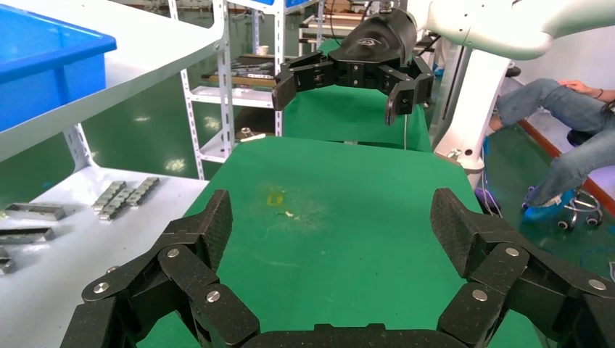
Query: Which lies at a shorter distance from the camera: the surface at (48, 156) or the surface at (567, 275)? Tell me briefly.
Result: The nearer one is the surface at (567, 275).
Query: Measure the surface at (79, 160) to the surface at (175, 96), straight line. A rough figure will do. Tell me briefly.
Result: Straight line: 241cm.
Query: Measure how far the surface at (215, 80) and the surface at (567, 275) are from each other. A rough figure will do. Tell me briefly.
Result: The distance is about 139cm.
